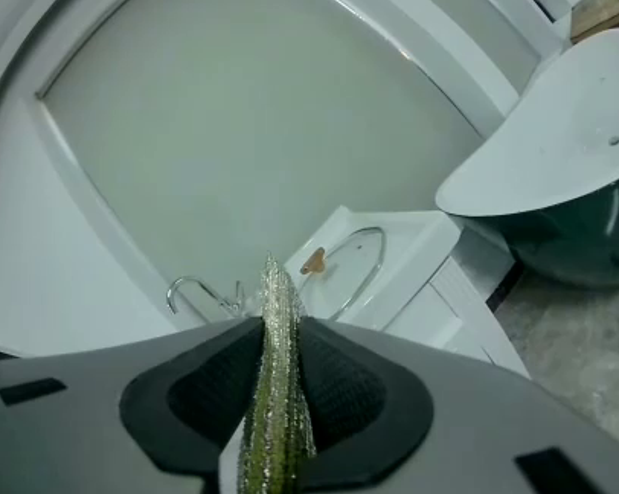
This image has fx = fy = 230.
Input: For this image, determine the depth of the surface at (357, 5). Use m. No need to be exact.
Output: 0.75 meters
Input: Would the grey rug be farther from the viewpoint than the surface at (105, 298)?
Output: Not found
